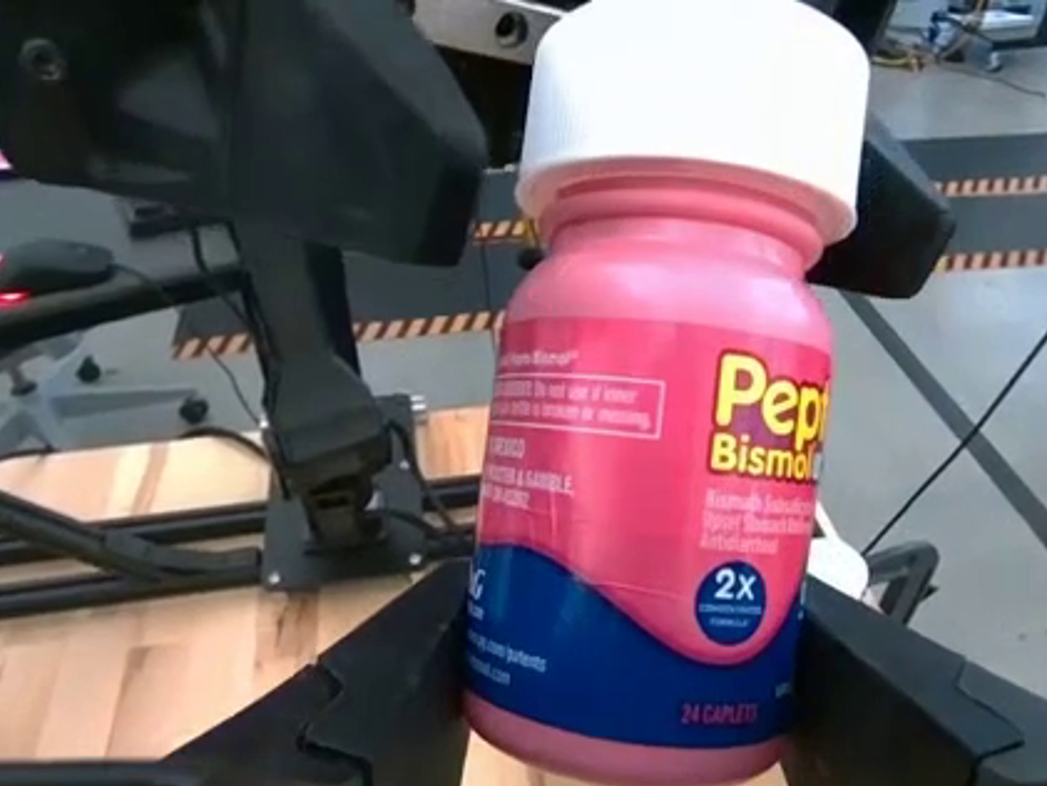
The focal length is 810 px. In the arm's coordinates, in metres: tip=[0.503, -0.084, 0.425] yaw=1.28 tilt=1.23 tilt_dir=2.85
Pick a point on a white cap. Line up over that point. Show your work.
White cap: at (719, 83)
Where the gripper would land: (623, 587)
Offset right in the picture ≈ 0.007 m
Offset up in the picture ≈ 0.015 m
Picture right, in the arm's axes = (cos(yaw), sin(yaw)) = (cos(1.28), sin(1.28)) = (0.287, 0.958)
Picture up, in the arm's axes = (-sin(yaw), cos(yaw)) = (-0.958, 0.287)
Move = offset right × picture right + offset up × picture up = 0.007 × (0.287, 0.958) + 0.015 × (-0.958, 0.287) = (-0.012, 0.011) m
Goal = tip + move = (0.503, -0.084) + (-0.012, 0.011) = (0.491, -0.073) m
Distance to move = √((-0.012)² + 0.011²) = 0.016 m
Lined up before moving (within 0.02 m)? 0.016 < 0.02, so yes
